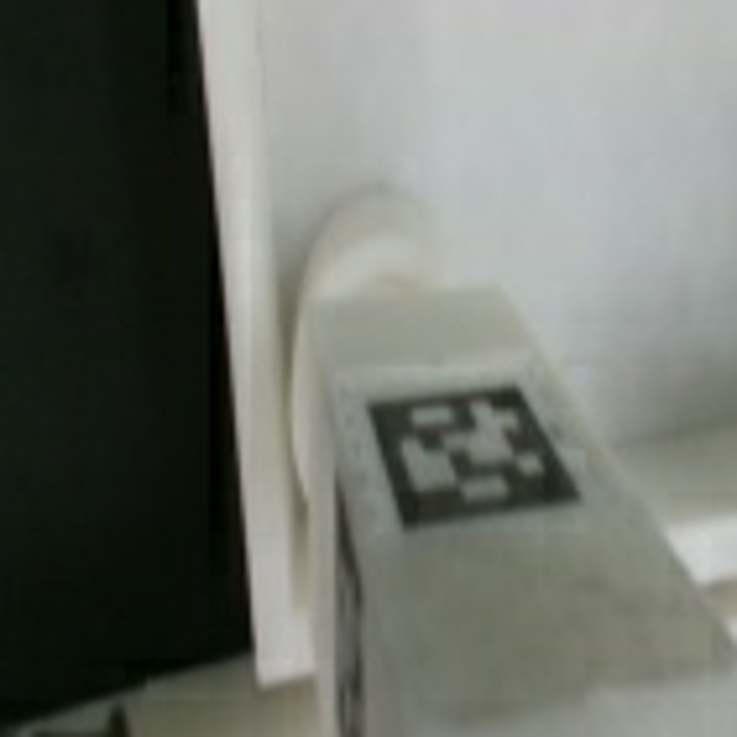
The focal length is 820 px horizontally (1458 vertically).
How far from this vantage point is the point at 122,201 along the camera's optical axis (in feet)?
0.52

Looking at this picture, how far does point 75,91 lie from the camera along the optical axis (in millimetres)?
156

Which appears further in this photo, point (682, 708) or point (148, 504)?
point (148, 504)

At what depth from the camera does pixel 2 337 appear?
0.16 metres

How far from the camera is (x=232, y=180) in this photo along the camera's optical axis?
13.2cm

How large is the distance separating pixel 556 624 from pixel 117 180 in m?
0.11

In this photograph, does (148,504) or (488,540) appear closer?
(488,540)

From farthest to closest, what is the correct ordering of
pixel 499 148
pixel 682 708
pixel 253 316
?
pixel 499 148, pixel 253 316, pixel 682 708

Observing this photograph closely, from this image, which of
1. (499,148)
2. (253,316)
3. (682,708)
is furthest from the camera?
(499,148)

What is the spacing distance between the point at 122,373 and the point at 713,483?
0.379 ft

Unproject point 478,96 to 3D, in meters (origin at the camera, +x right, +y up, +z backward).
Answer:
(0.021, 0.030, -0.158)

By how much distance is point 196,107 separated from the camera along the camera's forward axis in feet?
0.52

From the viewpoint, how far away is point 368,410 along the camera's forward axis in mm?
103

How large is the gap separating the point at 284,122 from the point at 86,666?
74 mm

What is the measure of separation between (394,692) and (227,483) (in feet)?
0.33

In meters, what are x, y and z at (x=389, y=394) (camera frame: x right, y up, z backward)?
(0.003, -0.002, -0.105)

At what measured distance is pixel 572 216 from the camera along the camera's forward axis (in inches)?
6.40

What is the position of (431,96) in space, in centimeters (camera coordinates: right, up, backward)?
(1.2, 2.9, -15.8)

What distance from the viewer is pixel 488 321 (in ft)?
0.39

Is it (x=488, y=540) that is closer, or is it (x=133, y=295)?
(x=488, y=540)

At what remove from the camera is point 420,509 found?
8.8 centimetres

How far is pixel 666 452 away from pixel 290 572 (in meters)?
0.08
